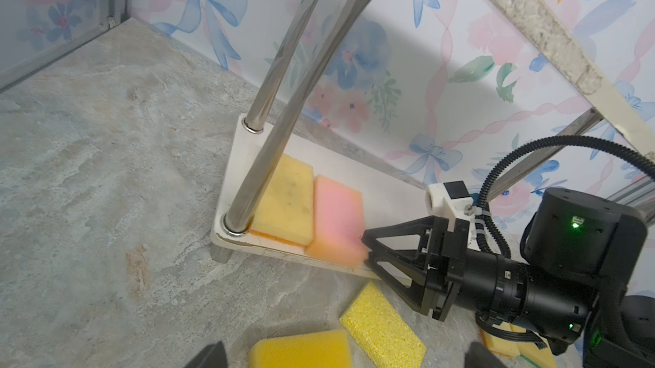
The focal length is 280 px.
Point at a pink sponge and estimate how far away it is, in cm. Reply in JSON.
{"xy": [335, 245], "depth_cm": 32.9}
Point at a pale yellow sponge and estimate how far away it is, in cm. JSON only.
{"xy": [372, 321], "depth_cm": 38.9}
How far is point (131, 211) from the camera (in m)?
0.32
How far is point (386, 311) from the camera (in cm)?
41.3
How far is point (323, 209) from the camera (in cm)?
34.4
